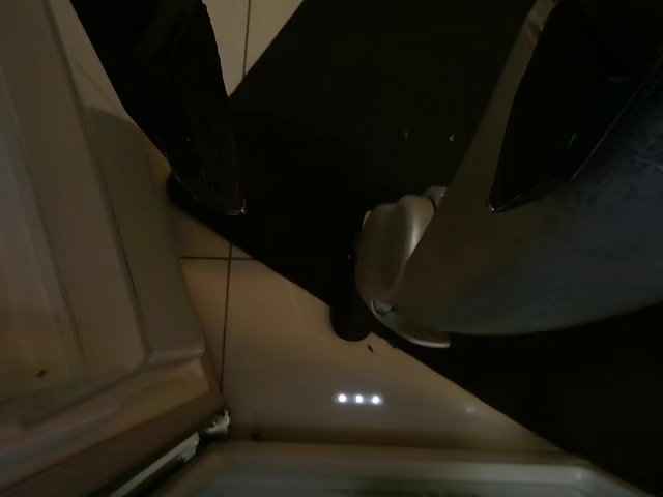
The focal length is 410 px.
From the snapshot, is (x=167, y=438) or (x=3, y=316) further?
(x=167, y=438)

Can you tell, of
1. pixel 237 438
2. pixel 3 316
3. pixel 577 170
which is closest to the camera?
pixel 577 170

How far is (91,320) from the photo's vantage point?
0.301m

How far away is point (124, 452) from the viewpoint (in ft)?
0.991

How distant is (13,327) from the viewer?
0.908ft

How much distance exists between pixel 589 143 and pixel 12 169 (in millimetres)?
371

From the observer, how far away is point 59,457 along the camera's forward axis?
23.5 centimetres

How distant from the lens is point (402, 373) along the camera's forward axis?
1.987ft

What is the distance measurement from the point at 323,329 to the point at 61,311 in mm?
375

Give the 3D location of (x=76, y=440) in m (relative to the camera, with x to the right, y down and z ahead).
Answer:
(-0.158, 0.115, 0.251)

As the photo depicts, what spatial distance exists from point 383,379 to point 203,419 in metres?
0.256

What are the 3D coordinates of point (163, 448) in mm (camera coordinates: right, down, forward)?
(-151, 172, 362)

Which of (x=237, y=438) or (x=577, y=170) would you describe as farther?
(x=237, y=438)

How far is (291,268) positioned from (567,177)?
552mm

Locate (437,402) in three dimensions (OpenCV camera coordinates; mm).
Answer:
(153, 216, 600)

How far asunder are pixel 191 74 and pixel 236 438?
23.70 inches

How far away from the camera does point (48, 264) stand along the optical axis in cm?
29.8

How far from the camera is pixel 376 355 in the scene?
609 millimetres

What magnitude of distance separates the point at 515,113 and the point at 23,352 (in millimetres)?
325

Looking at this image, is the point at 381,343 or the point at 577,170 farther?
the point at 381,343

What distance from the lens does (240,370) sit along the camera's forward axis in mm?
603

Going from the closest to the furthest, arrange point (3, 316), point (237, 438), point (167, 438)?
point (3, 316) → point (167, 438) → point (237, 438)

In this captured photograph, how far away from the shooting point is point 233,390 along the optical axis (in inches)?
23.55
